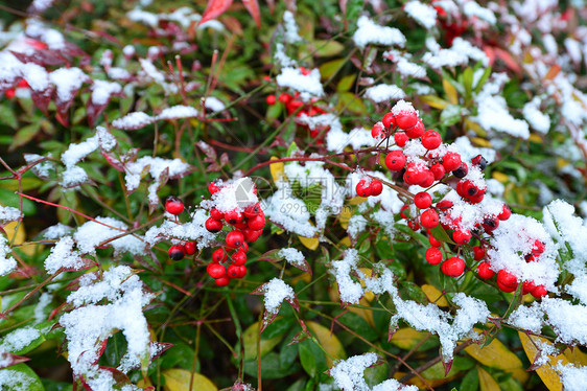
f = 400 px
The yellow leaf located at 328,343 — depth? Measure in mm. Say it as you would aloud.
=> one hundred ninety millimetres
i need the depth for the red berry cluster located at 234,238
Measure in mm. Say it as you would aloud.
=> one hundred forty-seven millimetres
